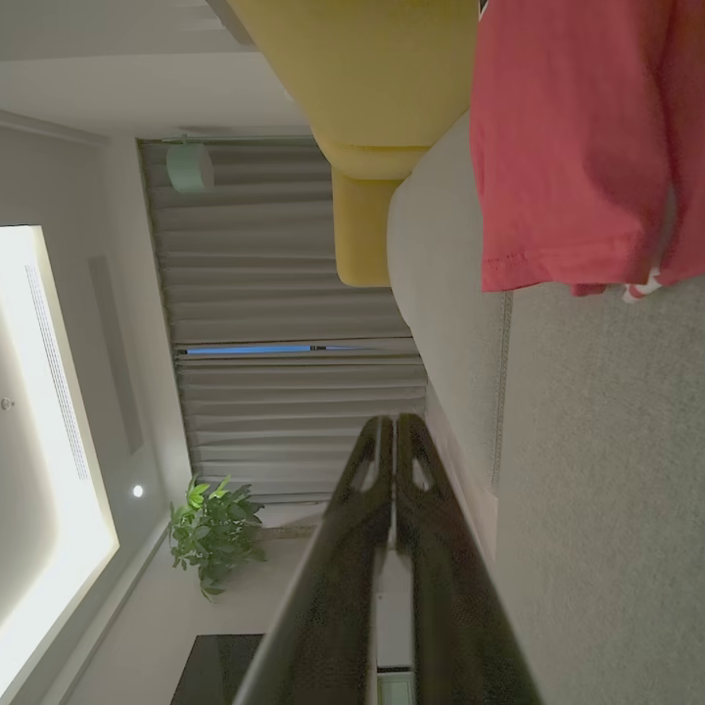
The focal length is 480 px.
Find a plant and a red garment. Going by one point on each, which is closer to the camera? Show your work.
Plant: at (216, 522), depth ~ 339.3 cm
Red garment: at (604, 89), depth ~ 15.3 cm
Comparison: 15.3 < 339.3
Closer: red garment
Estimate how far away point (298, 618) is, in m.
0.060
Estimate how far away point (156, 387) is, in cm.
383.0
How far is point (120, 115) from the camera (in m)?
2.462
